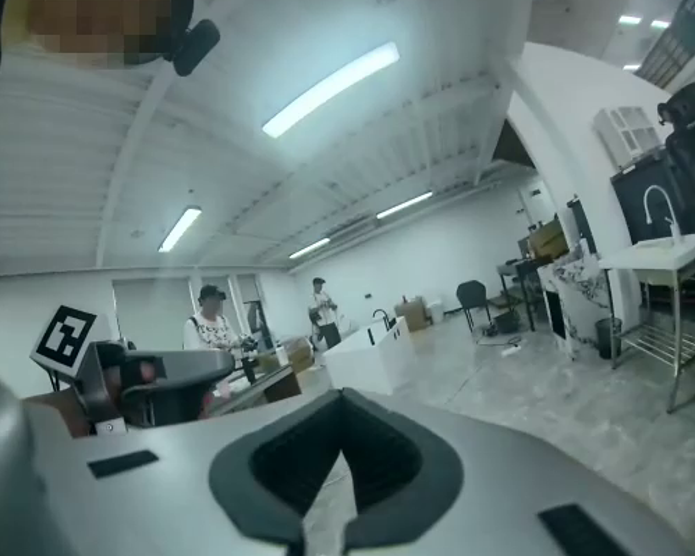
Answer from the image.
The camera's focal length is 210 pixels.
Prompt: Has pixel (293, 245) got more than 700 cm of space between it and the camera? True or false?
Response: False

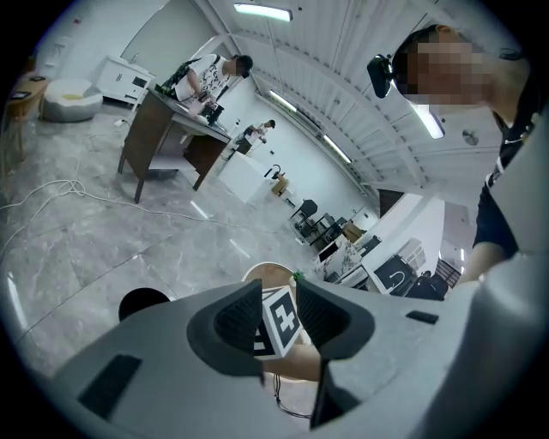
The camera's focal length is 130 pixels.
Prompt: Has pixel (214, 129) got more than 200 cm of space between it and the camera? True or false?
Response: False

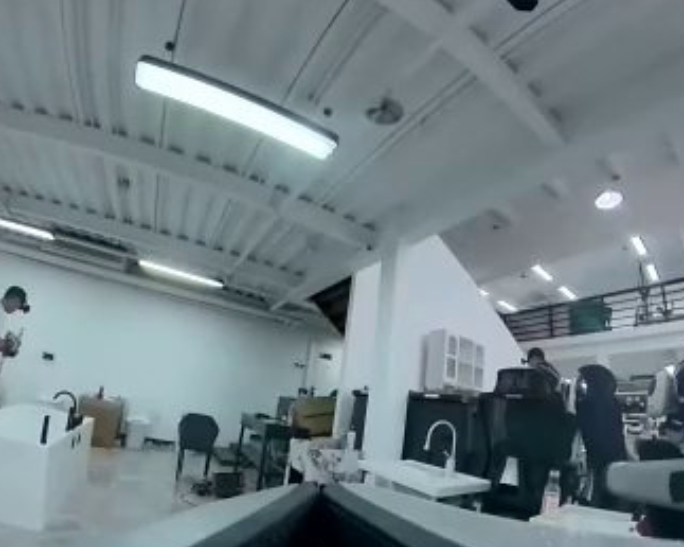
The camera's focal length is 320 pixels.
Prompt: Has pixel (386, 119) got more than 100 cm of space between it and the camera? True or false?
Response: True

